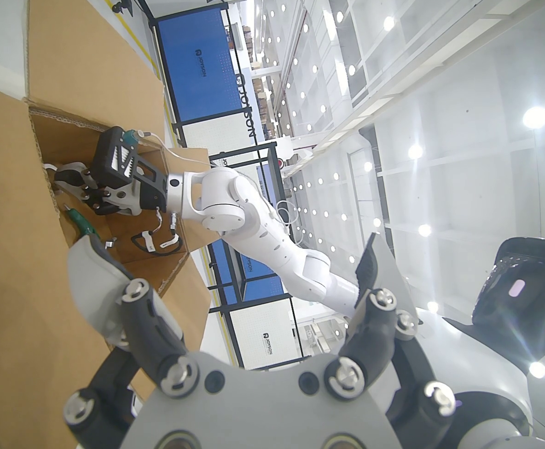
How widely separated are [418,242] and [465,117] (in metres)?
2.317

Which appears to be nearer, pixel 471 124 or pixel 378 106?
pixel 471 124

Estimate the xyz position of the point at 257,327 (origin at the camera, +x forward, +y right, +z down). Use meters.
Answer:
(3.180, -0.225, 1.508)

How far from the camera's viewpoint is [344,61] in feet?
14.746

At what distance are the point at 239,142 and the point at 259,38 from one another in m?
3.723

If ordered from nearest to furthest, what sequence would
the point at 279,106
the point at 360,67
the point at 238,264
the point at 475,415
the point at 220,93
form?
the point at 475,415 → the point at 238,264 → the point at 220,93 → the point at 360,67 → the point at 279,106

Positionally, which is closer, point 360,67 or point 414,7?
point 414,7

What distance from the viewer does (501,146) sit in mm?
3153

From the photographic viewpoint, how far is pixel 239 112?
296.2 centimetres

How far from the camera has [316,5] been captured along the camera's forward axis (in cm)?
415.9

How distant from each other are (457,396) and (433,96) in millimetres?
4986

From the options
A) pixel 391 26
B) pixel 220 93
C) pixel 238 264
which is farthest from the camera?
pixel 391 26

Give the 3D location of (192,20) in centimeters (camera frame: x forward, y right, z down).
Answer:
(279.7, -107.0, -276.1)

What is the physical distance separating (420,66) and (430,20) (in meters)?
0.659

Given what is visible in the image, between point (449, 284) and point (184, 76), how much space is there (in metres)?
5.601

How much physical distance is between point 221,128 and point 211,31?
1.279 metres

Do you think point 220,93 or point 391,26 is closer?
point 220,93

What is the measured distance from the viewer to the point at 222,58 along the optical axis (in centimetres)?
287.3

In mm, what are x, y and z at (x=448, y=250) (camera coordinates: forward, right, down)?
(4001, 3203, 471)

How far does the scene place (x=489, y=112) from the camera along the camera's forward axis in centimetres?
320.3

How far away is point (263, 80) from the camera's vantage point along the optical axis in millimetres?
5565

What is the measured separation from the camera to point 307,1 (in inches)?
162.34

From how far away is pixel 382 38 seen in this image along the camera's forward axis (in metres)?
3.733
